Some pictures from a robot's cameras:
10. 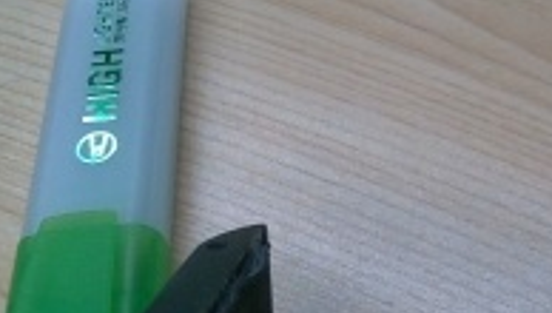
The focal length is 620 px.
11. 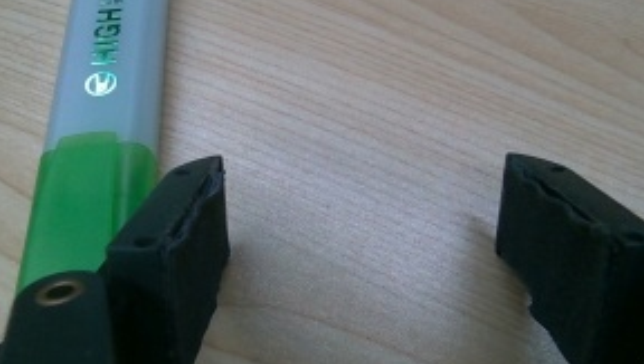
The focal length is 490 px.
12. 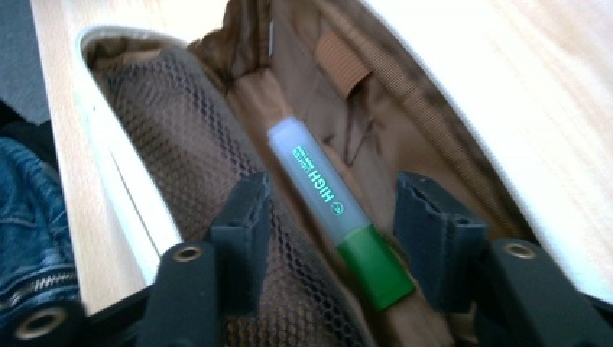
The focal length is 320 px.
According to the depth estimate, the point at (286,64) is 6.9 inches from the camera.
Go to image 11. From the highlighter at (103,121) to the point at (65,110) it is 0.4 inches.
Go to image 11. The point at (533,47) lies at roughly 5.4 inches from the camera.
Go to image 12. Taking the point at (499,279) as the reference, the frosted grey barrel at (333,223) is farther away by 4.4 inches.
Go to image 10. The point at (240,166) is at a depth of 5.2 inches.
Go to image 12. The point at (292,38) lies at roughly 6.2 inches from the camera.
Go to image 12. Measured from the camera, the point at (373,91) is 4.8 inches away.
